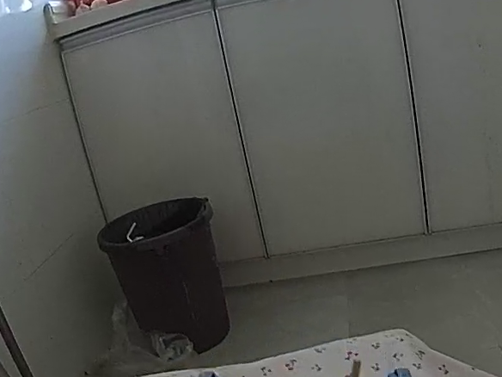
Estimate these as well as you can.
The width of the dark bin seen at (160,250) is 21.5 cm.
